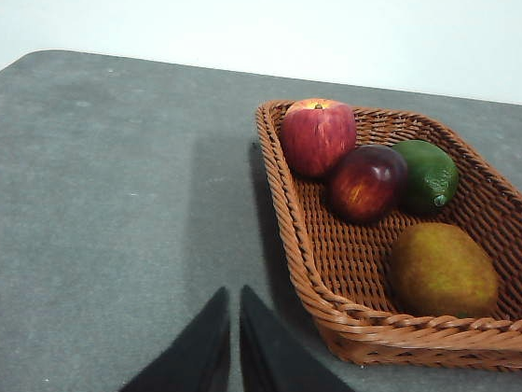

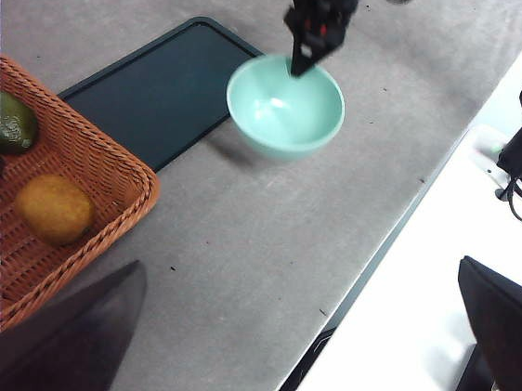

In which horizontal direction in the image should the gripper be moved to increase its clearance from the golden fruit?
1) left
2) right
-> 2
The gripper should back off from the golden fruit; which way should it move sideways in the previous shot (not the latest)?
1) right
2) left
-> 2
